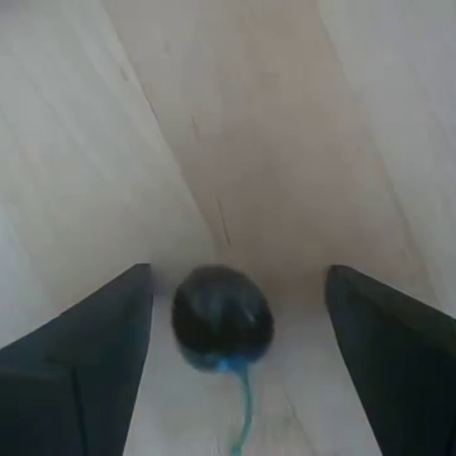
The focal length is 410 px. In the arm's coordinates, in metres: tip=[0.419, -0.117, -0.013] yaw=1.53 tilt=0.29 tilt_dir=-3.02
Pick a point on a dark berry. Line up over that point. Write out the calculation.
Dark berry: at (222, 316)
Where the gripper would land: (241, 298)
Error right in the image ≈ -0.005 m
Error up in the image ≈ -0.002 m
Image right, in the arm's axes = (cos(yaw), sin(yaw)) = (cos(1.53), sin(1.53)) = (0.041, 0.999)
Image up, in the arm's axes = (-sin(yaw), cos(yaw)) = (-0.999, 0.041)
Move = error right × image right + error up × image up = -0.005 × (0.041, 0.999) + (-0.002) × (-0.999, 0.041) = (0.002, -0.005) m
New position = tip + move = (0.419, -0.117) + (0.002, -0.005) = (0.421, -0.122) m
Length of the move = √(0.002² + (-0.005)²) = 0.005 m
Lined up to begin with (within 0.02 m)? 0.005 < 0.02, so yes
